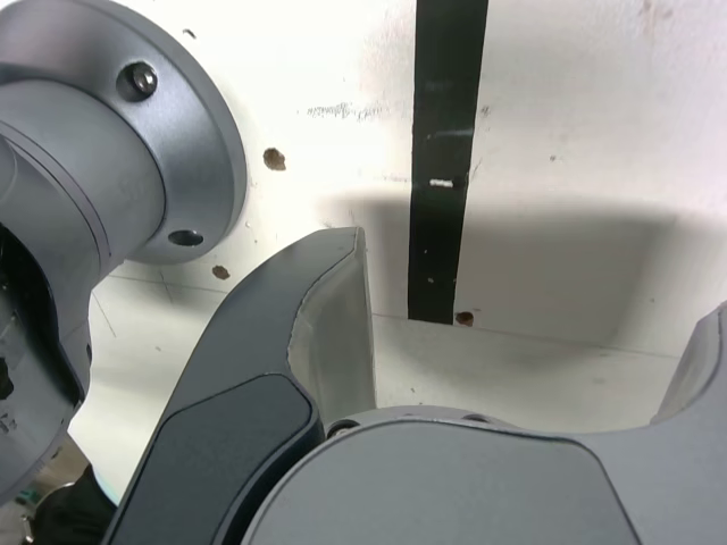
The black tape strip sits 0.129 m from the camera.
